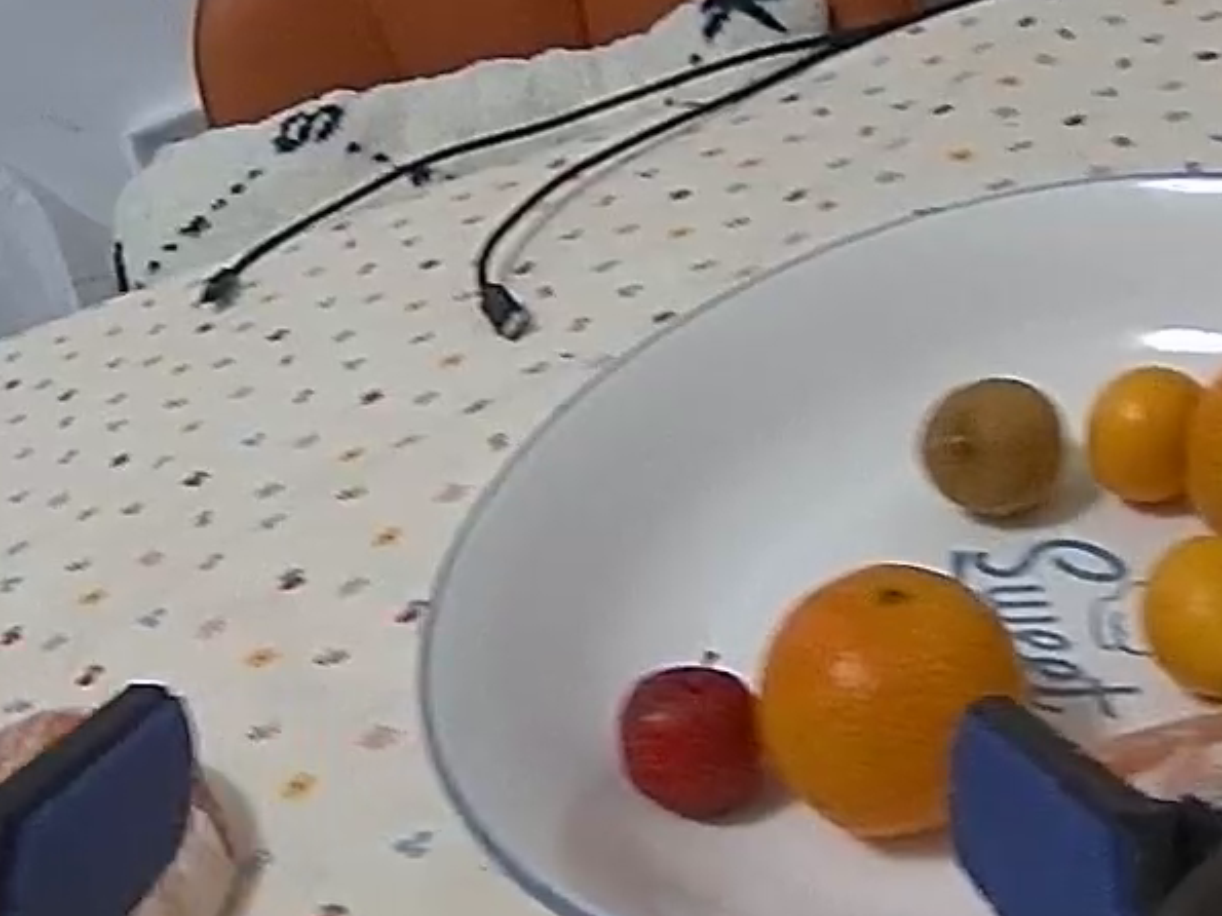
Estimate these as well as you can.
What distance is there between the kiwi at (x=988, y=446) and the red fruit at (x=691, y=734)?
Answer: 0.080 m.
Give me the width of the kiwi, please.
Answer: 0.028 m.
